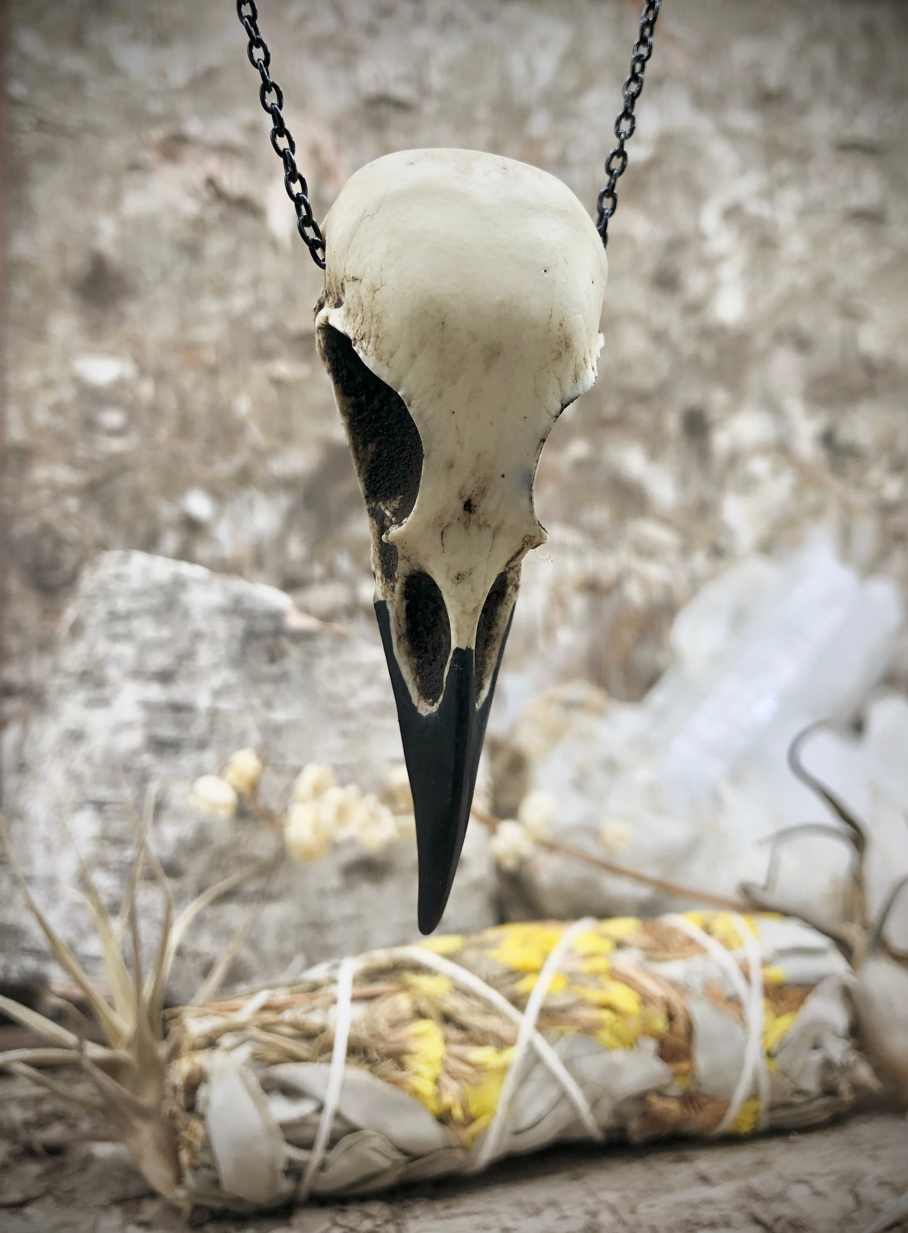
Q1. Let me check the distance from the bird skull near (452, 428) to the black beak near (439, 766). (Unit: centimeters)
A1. ~3.1 cm.

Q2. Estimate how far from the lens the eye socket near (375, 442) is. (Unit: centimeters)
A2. ~12.3 cm.

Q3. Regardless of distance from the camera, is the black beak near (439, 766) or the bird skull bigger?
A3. The bird skull.

